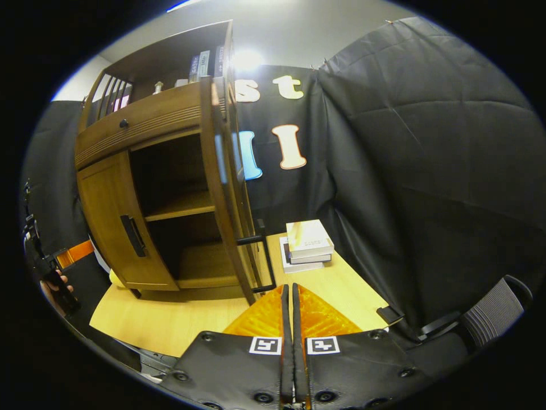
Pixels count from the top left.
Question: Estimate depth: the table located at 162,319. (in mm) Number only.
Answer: 431

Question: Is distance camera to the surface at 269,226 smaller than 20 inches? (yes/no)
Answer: No.

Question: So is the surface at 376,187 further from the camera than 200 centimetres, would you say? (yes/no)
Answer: No.

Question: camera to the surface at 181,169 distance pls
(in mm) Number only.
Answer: 695

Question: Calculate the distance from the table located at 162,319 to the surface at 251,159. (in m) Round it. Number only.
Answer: 0.96

